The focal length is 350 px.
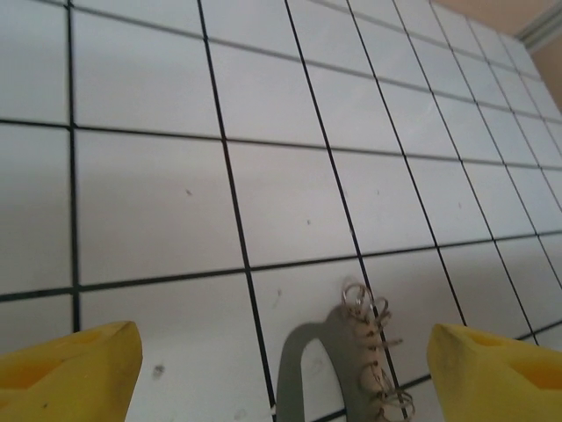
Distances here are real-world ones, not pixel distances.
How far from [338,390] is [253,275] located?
0.311ft

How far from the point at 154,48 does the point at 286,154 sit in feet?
0.427

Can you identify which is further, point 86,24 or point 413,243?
point 413,243

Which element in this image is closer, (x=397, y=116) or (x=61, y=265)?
(x=61, y=265)

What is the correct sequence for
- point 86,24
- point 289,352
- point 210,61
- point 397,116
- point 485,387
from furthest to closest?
point 397,116, point 210,61, point 86,24, point 289,352, point 485,387

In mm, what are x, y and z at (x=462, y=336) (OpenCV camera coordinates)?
(42, 28, 79)

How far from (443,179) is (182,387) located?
33.1 cm

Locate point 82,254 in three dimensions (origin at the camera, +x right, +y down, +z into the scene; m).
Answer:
(-0.108, 0.023, 0.189)

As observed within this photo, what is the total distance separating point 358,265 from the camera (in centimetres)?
27.8

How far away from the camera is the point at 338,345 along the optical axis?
0.241 meters

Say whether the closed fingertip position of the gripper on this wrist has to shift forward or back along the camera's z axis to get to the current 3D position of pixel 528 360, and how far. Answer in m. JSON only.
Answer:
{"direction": "back", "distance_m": 0.023}

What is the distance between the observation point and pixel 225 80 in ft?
0.940

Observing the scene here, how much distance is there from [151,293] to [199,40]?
212mm

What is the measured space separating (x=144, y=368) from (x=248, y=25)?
300 mm

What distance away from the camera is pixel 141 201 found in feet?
0.708

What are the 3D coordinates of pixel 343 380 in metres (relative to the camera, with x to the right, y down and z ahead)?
(0.043, 0.113, 0.233)

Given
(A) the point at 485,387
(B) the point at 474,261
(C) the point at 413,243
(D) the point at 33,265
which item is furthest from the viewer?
(B) the point at 474,261

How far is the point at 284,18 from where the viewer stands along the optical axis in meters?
0.356

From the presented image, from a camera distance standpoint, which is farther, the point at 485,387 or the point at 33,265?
the point at 33,265

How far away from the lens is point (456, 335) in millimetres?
81

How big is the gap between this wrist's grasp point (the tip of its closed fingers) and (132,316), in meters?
0.128

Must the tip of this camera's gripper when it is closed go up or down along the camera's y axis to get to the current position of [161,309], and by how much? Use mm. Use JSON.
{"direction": "down", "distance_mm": 21}

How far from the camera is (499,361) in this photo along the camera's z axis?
0.226 ft

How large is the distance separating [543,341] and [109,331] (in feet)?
1.403

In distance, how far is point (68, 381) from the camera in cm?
6.5

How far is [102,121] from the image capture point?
0.733ft

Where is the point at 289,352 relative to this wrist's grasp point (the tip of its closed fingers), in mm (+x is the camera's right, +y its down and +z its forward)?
(5, 56, 129)
